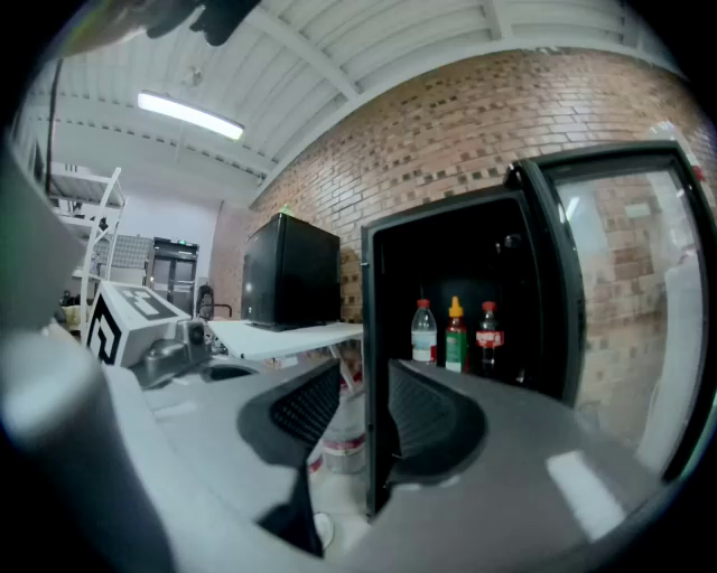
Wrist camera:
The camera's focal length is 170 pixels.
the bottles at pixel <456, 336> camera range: 34.2 cm.
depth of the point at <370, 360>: 36.2 cm.
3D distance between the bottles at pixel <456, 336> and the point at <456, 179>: 67.0 cm.
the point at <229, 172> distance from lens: 201.3 cm.
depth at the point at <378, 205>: 86.4 cm.
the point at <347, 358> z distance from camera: 87.4 cm.
